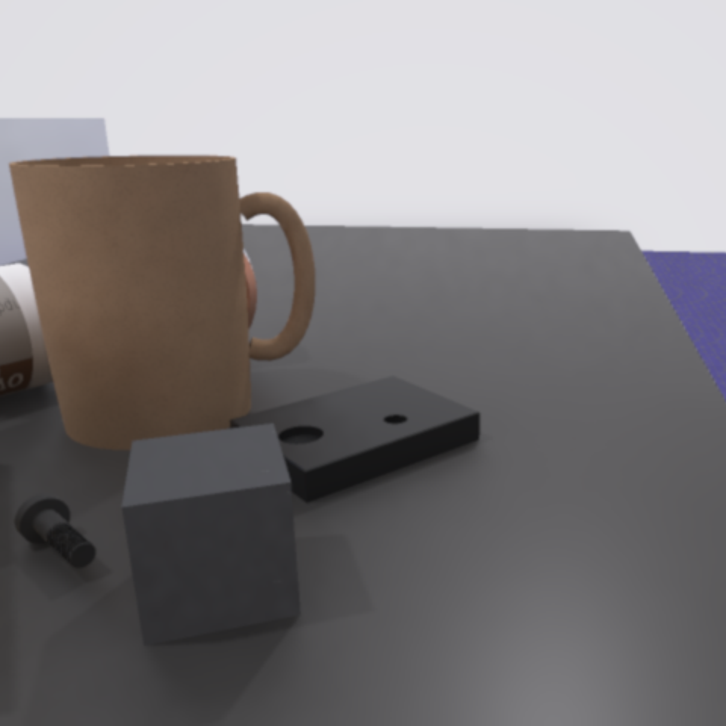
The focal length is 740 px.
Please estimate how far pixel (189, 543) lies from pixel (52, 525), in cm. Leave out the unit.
7
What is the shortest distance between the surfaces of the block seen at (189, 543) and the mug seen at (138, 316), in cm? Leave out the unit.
8
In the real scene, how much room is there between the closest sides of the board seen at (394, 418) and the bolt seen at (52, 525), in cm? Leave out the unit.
7
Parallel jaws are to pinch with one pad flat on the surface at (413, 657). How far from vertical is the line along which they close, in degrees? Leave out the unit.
0
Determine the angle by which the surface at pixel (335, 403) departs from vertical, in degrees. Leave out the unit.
90
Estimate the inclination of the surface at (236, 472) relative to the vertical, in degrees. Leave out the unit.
90
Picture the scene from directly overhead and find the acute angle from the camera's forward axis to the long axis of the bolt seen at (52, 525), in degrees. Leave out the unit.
41
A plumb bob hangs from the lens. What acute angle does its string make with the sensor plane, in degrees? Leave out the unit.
18
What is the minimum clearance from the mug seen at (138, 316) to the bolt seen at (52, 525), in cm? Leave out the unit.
6
